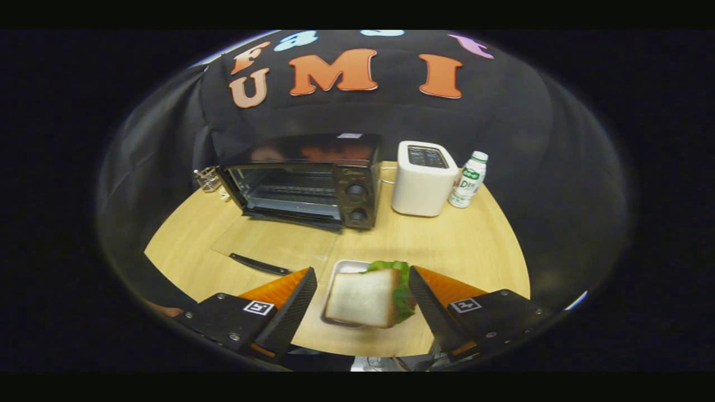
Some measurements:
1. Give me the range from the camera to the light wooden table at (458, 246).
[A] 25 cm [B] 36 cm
[B]
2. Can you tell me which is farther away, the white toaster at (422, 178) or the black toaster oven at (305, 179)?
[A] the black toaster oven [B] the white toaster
[A]
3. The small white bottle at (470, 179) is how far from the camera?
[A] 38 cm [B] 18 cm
[A]
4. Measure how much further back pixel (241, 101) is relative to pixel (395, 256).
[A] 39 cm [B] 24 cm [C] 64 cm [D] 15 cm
[B]
